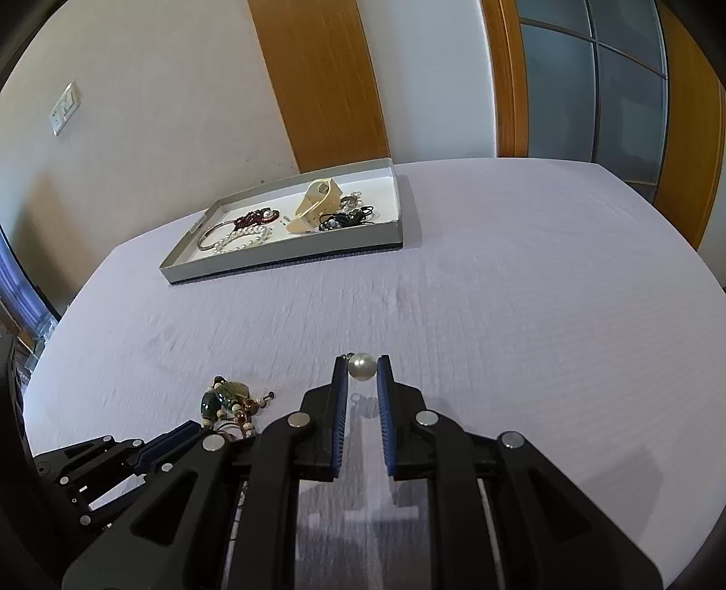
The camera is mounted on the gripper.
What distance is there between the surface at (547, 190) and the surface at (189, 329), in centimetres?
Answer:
45.5
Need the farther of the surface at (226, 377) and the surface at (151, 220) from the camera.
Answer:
surface at (151, 220)
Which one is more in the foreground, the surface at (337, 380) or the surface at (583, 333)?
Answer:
surface at (337, 380)
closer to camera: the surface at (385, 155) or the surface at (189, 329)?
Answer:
surface at (189, 329)
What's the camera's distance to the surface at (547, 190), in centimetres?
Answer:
29.4
